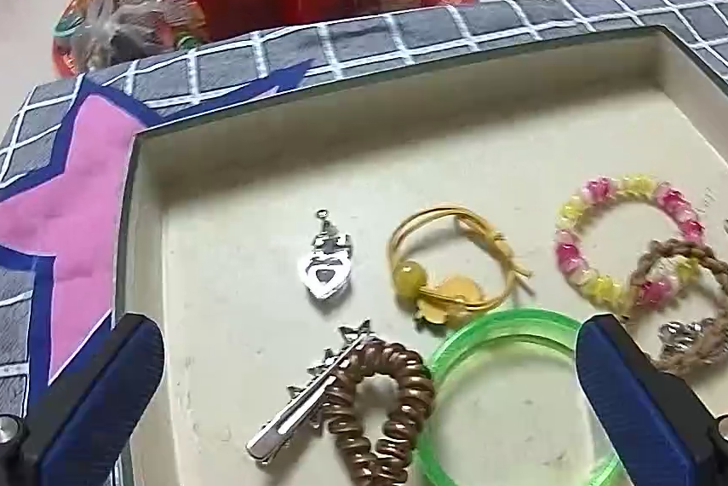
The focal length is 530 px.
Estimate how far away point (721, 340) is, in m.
0.158
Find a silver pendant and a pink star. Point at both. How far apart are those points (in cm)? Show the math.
Silver pendant: pixel (327, 266), depth ≈ 20.3 cm
Pink star: pixel (67, 236), depth ≈ 22.9 cm
Offset in the image plane ≈ 13.4 cm
Depth offset = 22.9 - 20.3 = 2.6 cm
Straight-line distance = sqrt(offset in the image plane^2 + depth offset^2) = sqrt(13.4^2 + 2.6^2) = 13.6 cm
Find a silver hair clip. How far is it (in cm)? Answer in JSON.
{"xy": [310, 398], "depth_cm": 16.4}
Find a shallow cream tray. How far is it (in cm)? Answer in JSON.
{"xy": [450, 134], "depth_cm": 25.6}
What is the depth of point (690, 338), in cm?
16.0
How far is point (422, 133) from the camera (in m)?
0.255
